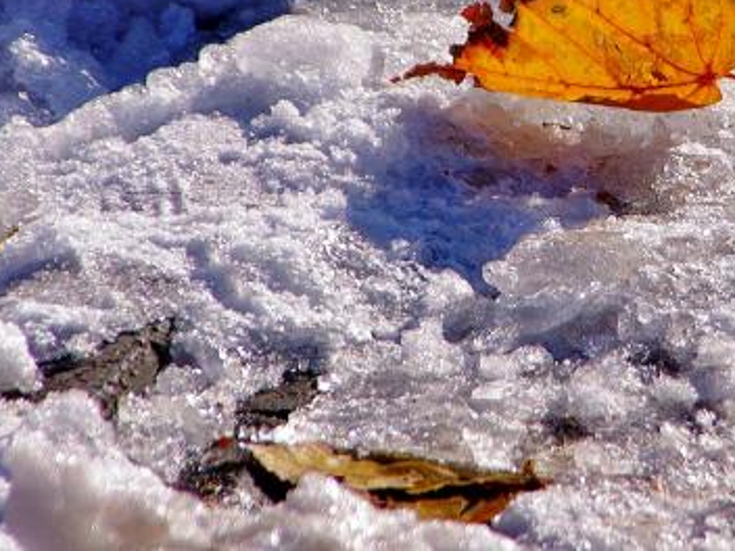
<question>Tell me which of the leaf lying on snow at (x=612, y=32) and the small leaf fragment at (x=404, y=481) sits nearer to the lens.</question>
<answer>the small leaf fragment</answer>
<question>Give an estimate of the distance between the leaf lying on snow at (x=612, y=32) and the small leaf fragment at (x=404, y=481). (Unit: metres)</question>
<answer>0.119 metres</answer>
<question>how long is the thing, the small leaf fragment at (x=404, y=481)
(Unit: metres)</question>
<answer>0.048 metres</answer>
